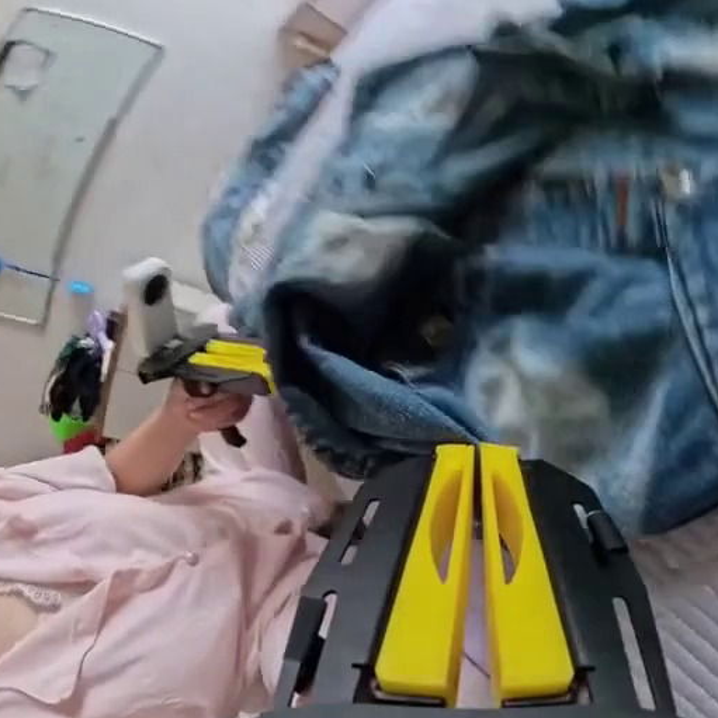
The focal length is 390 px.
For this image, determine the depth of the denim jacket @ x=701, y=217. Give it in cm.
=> 12.9
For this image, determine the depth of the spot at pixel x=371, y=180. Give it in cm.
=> 46.1
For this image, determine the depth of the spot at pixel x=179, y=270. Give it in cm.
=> 190.2
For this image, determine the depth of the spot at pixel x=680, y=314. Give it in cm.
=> 12.2
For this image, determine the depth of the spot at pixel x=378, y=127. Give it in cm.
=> 52.5
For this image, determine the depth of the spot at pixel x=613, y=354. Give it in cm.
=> 14.5
